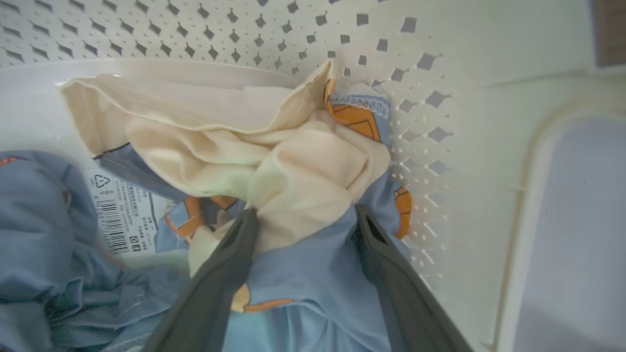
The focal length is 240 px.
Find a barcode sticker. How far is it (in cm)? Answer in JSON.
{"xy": [122, 215], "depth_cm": 14.1}
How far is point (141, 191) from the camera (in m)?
0.142
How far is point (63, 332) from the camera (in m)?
0.103
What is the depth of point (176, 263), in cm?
15.2
